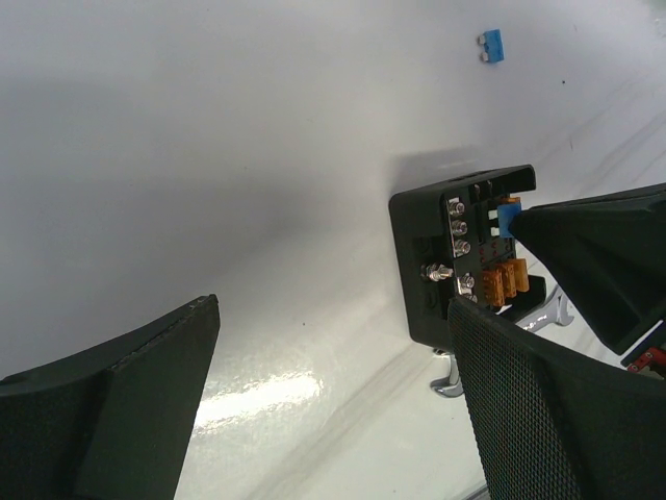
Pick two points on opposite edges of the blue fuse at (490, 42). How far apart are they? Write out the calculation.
Physical size: about 2.0 cm
Endpoints: (488, 30), (494, 63)
Size in pixels = sqrt((494 - 488)^2 + (63 - 30)^2) = 34 px
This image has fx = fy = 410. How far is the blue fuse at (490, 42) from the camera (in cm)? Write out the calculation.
Depth = focal length * physical size / size in pixels = 410 * 2.0 / 34 = 24.1 cm
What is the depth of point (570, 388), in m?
0.07
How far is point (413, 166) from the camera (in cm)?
22.1
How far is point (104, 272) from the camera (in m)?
0.14
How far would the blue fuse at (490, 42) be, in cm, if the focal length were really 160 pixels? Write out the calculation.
Depth = focal length * physical size / size in pixels = 160 * 2.0 / 34 = 9.4 cm
